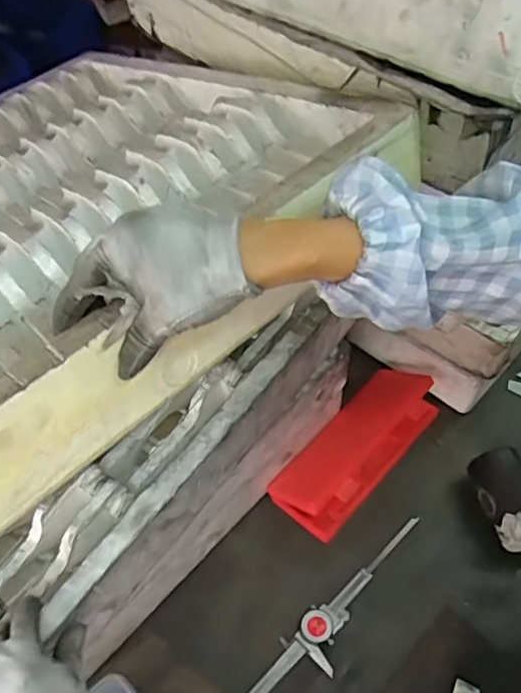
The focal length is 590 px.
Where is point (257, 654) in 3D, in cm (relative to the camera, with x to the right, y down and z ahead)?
(-0.3, 38.6, 70.3)

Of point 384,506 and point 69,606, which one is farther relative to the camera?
point 384,506

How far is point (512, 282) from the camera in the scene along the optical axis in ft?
1.219

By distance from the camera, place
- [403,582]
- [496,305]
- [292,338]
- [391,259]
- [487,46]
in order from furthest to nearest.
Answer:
[403,582], [292,338], [487,46], [496,305], [391,259]

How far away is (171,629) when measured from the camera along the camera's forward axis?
27.54 inches

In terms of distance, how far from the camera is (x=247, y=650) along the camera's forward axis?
70.5 centimetres

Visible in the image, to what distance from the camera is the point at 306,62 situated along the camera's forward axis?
613 millimetres

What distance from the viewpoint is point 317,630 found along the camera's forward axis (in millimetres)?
661

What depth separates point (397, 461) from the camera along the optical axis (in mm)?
804

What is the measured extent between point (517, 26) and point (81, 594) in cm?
54.6

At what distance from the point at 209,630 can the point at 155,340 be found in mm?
508

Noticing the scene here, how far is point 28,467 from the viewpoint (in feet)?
1.168

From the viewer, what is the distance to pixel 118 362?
0.363 meters

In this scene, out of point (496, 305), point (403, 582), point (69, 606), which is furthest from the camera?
point (403, 582)

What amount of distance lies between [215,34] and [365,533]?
2.032ft

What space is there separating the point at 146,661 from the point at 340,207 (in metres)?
0.572

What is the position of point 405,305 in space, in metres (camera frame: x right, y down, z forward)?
(0.086, -0.023, 0.352)

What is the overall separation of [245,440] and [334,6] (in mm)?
414

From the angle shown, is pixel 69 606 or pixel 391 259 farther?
pixel 69 606

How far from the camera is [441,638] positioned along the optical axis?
648mm

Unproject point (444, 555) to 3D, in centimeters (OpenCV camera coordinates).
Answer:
(23.2, 26.5, 72.5)

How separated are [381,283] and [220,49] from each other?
1.526 ft
